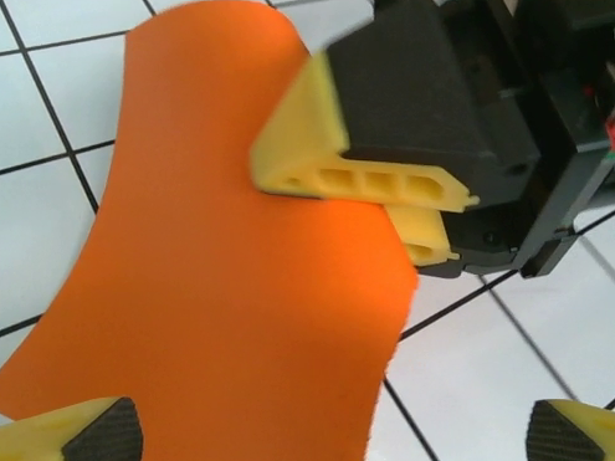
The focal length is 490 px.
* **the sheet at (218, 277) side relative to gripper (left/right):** left
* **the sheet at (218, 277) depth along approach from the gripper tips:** 6.3 centimetres
